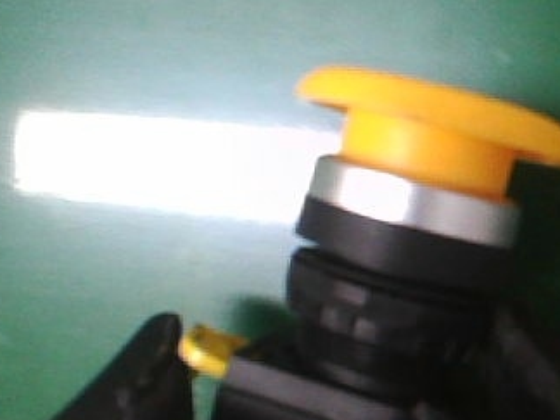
Question: Tell me the distance between the point at (135,137) and the point at (436,225). Answer in millimetres. No need to be exact. Just the number.
Answer: 69

Question: Find the depth of the point at (538,365). Answer in millimetres. No need to be exact. Just the number.
Answer: 96

Question: Give me the range from the camera to the point at (222,199). Answer in millimetres. No need to be exact. Just the number.
Answer: 148

Question: In three-dimensional space, how far apart are the point at (291,109) and the point at (222,199) (millimetres)? No need to be exact. Just the number.
Answer: 20

